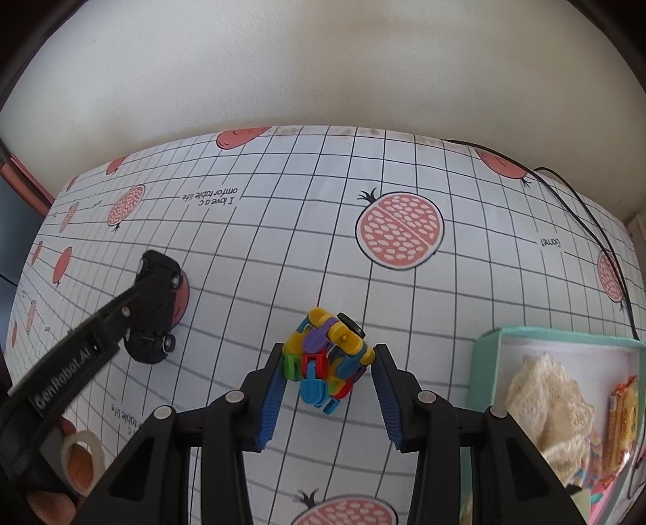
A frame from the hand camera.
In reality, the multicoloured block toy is 35 mm wide.
